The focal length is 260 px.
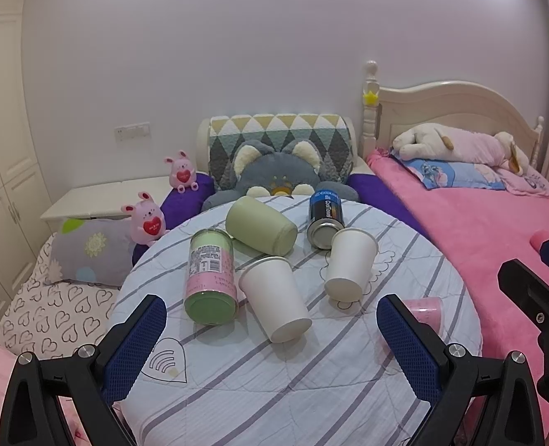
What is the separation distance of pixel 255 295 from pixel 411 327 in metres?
0.222

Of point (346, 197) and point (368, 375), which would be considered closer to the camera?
point (368, 375)

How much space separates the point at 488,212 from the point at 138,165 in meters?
1.758

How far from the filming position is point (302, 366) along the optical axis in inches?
9.64

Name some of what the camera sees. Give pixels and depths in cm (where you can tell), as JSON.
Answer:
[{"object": "round striped table", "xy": [275, 398], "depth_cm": 21.3}, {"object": "grey cat cushion", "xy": [275, 170], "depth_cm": 97.6}, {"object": "blue-black can", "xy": [325, 220], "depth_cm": 39.1}, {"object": "heart-print mattress", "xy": [52, 315]}, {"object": "green-pink can", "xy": [209, 278], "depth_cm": 28.1}, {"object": "pale green cup", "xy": [261, 228], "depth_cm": 38.7}]

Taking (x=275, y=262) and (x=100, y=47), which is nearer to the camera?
(x=275, y=262)

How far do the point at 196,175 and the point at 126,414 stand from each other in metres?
0.908

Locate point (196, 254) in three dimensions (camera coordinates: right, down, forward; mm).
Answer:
(-101, 40, 321)

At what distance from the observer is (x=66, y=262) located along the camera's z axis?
851 mm

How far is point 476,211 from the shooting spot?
762 millimetres

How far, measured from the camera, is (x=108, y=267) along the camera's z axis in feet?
2.798

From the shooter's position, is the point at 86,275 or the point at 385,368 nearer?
the point at 385,368

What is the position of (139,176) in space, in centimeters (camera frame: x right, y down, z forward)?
(-79.5, -27.6, 133.8)

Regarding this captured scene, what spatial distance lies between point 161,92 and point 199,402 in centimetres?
131.4

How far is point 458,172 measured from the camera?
3.165 ft

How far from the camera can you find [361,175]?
3.364 ft

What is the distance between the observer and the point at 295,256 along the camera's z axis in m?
0.404

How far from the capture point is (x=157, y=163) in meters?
1.301
